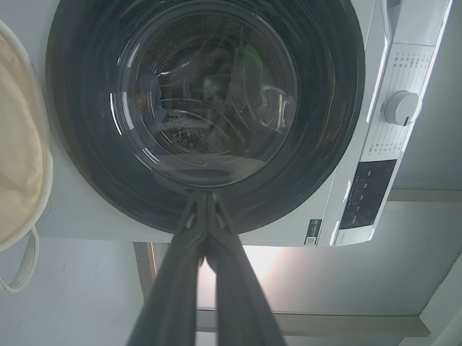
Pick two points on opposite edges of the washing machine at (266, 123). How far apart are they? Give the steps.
Actual size: about 64.0 cm
Opposite edges: (53, 123), (414, 123)
Size in the image = 414 - 53 = 361 px
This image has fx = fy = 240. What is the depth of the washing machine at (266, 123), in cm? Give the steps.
Distance = focal length * actual size / size in the image = 240 * 64.0 / 361 = 42.5 cm
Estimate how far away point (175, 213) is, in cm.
47.1
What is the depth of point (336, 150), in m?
0.403
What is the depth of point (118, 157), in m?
0.448
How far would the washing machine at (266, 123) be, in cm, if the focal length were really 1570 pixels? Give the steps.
Distance = focal length * actual size / size in the image = 1570 * 64.0 / 361 = 278.3 cm
